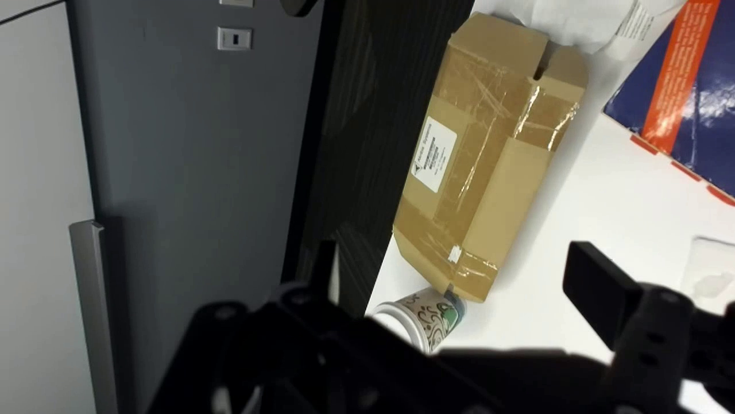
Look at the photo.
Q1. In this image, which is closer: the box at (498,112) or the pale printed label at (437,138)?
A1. The box.

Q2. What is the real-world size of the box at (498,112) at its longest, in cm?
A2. About 29.3 cm.

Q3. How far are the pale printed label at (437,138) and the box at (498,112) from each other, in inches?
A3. About 3.4 in.

